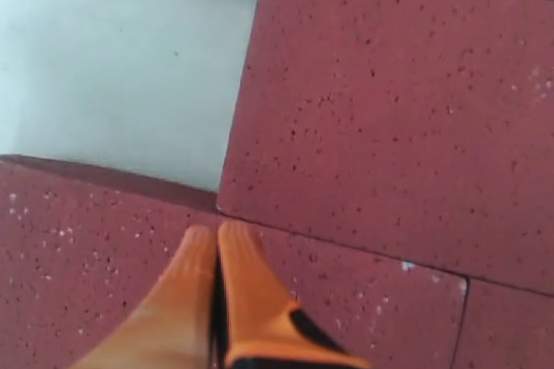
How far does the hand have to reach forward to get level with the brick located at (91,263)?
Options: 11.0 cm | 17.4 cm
11.0 cm
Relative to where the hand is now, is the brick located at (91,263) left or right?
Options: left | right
left
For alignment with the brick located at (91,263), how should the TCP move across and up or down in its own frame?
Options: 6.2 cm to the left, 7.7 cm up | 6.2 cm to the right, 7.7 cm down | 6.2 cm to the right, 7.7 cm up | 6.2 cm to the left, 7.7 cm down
6.2 cm to the left, 7.7 cm down
